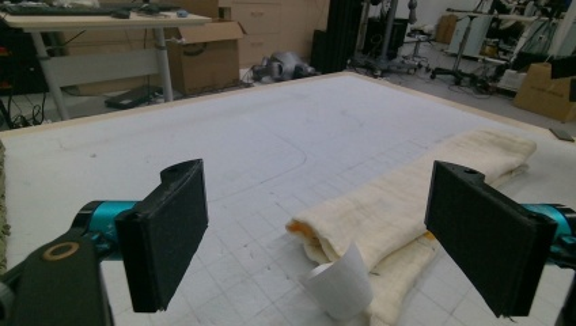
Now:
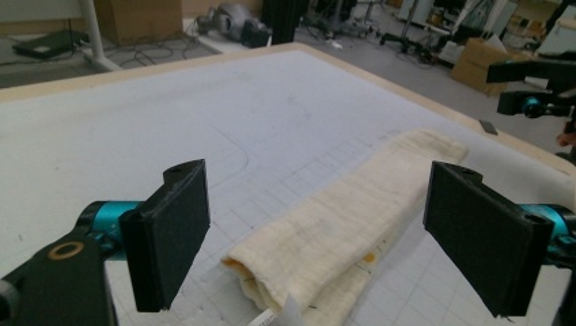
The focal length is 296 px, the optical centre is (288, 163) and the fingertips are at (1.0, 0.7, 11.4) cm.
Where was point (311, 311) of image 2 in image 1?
[374, 278]
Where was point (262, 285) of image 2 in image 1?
[326, 242]
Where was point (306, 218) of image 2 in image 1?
[364, 197]
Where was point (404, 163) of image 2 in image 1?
[462, 159]
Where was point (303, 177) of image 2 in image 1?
[359, 171]
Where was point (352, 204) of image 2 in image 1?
[410, 188]
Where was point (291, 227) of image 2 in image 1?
[350, 203]
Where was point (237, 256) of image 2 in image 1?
[301, 217]
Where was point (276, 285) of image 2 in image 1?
[339, 242]
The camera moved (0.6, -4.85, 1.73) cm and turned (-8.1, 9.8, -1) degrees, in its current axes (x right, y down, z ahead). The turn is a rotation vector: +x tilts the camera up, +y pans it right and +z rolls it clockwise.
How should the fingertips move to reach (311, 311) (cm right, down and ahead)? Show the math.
Same point in image 1: (374, 278)
Lens distortion: small
Corrected for the turn = (374, 278) rotated by (8.1, -9.8, 1) degrees = (317, 230)
Parallax in y = 230 - 311 = -81 px
Pixels from centre = 230 - 163 = 67 px
Depth = (focal length * move down - pixels from centre * move ahead) / parallax = (296 * (-4.85) - 67 * 1.73) / (-81) = (-1435.6 - 115.91) / (-81) = -1551.51 / (-81) = 19.2 cm
Right of the camera = (x - centre x) * depth / focal length = (311 - 288) * 19.2 / 296 = 1.5 cm
Down from the camera = (y - centre y) * depth / focal length = (311 - 163) * 19.2 / 296 = 9.6 cm
Offset = (right, down, depth) - fingertips = (1.5, 9.6, 19.2) - (1.0, 0.7, 11.4) = (0.5, 8.9, 7.8) cm
Between the fingers? no
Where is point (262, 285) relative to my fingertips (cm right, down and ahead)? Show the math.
Same point in image 1: (326, 242)
Lens distortion: small
Corrected for the turn = (326, 242) rotated by (8.1, -9.8, 1) degrees = (274, 198)
Parallax in y = 198 - 285 = -87 px
Pixels from centre = 198 - 163 = 35 px
Depth = (focal length * move down - pixels from centre * move ahead) / parallax = (296 * (-4.85) - 35 * 1.73) / (-87) = (-1435.6 - 60.55) / (-87) = -1496.15 / (-87) = 17.2 cm
Right of the camera = (x - centre x) * depth / focal length = (262 - 288) * 17.2 / 296 = -1.5 cm
Down from the camera = (y - centre y) * depth / focal length = (285 - 163) * 17.2 / 296 = 7.1 cm
Offset = (right, down, depth) - fingertips = (-1.5, 7.1, 17.2) - (1.0, 0.7, 11.4) = (-2.5, 6.4, 5.8) cm
Between the fingers? no
